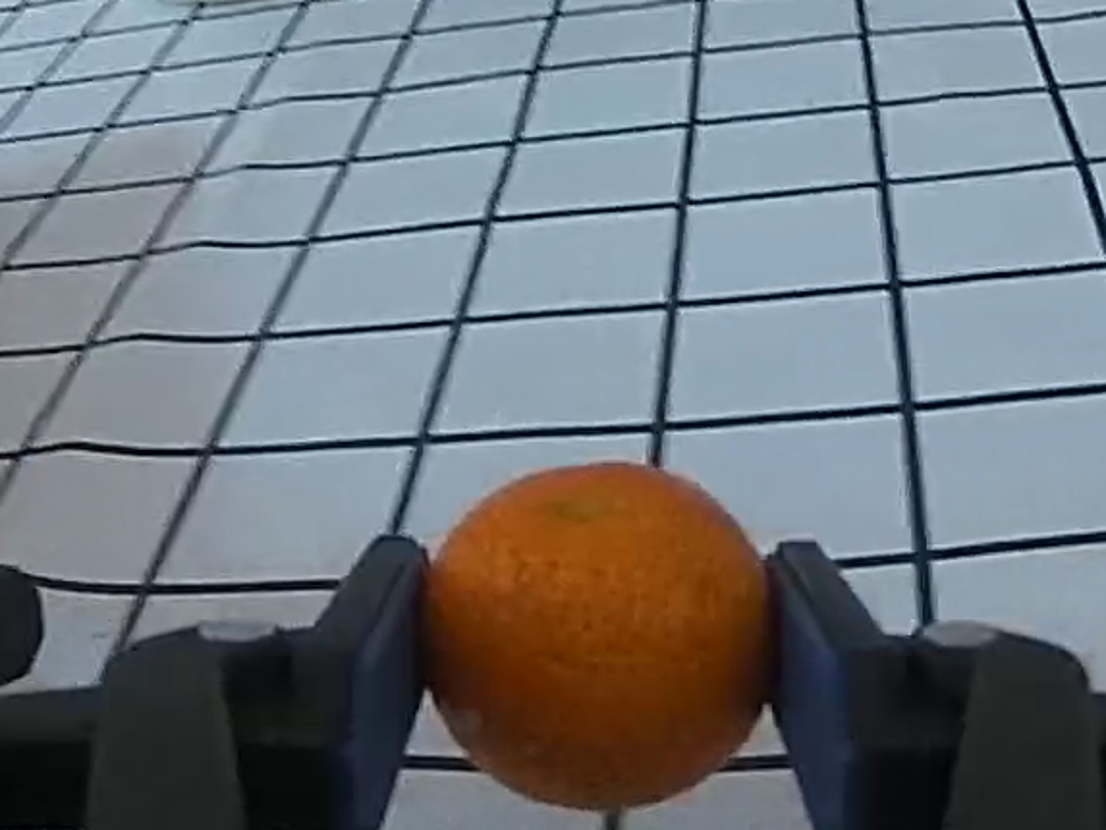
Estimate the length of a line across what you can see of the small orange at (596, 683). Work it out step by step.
Real size ~ 3.3 cm
Edge pixels: (596, 466), (596, 809)
Size in the image = 809 - 466 = 343 px
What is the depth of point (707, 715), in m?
0.123
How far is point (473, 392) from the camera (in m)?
0.298
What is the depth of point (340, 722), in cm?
9.8
